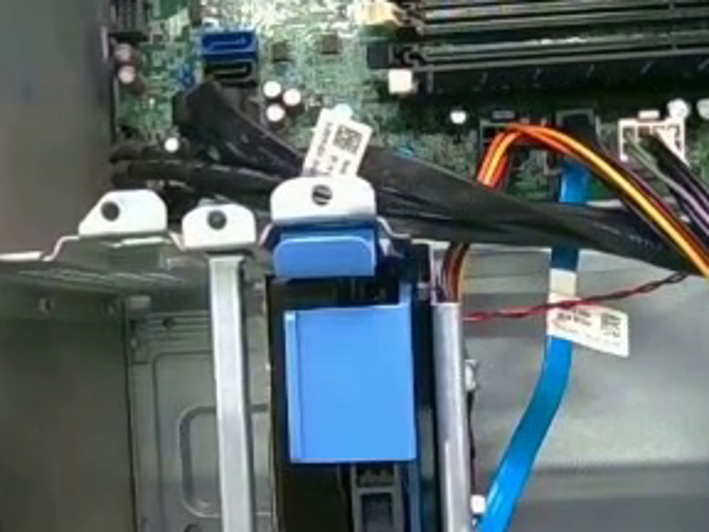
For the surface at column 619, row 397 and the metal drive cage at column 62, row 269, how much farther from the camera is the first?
13.1 cm farther.
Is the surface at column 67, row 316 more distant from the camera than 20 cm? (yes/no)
yes
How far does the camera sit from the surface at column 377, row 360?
16.4 cm, roughly.
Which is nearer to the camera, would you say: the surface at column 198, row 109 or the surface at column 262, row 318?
The surface at column 262, row 318 is nearer.
